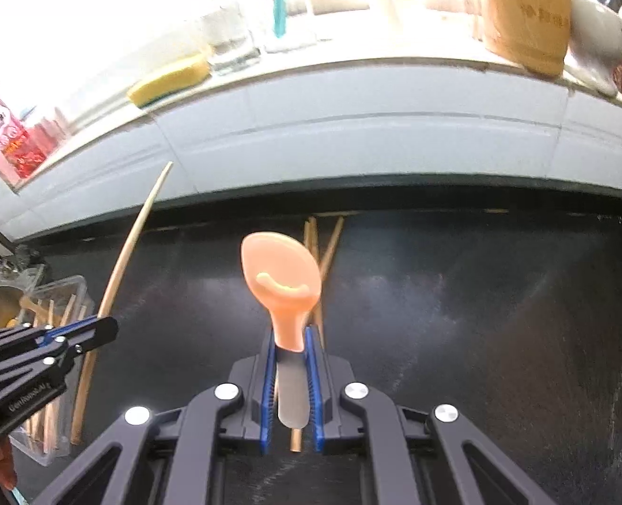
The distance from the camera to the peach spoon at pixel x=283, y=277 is 10.3 cm.
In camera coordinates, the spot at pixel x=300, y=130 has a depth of 28.9 cm.
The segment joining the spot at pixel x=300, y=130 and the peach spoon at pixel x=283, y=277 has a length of 23.1 cm.
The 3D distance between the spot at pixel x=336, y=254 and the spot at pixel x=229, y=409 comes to 24.7 cm.
